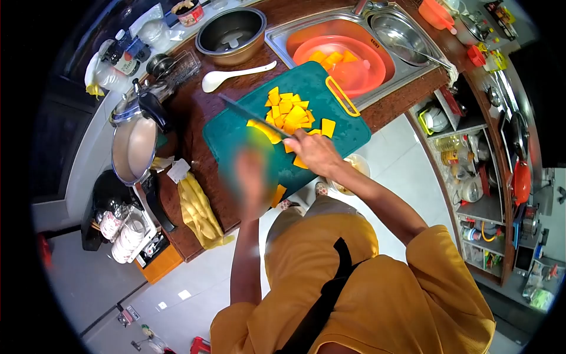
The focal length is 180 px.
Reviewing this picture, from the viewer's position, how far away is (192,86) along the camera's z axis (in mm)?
432

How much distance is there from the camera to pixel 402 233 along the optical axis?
30.0 cm

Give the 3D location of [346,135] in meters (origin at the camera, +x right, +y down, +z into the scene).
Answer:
(0.110, -0.117, 0.476)

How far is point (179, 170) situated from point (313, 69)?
47.2cm

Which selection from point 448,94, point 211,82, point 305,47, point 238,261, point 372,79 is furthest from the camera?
point 448,94

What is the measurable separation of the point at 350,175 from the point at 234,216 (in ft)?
1.04

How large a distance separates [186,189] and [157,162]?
0.12 meters

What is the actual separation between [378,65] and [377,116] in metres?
0.27

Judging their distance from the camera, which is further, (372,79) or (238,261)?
(372,79)

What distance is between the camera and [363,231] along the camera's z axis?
0.39 meters

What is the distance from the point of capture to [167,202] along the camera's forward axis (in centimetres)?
42.4

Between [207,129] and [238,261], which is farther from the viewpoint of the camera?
[207,129]

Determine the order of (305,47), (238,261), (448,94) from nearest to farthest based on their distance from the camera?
(238,261) → (305,47) → (448,94)

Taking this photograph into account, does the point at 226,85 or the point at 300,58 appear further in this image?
the point at 300,58

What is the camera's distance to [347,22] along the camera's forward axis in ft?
1.71

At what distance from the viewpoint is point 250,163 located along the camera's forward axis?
1.453 feet

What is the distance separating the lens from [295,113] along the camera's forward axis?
434 millimetres

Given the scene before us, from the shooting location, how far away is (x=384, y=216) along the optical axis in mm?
311

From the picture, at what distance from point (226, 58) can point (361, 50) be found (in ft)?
1.68

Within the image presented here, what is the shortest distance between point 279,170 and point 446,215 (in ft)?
6.77

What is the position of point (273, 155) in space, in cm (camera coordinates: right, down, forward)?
(-8.0, -6.0, 44.9)

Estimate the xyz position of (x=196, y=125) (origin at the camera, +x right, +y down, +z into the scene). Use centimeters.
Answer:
(-31.1, -15.2, 43.5)

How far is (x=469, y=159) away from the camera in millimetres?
1117
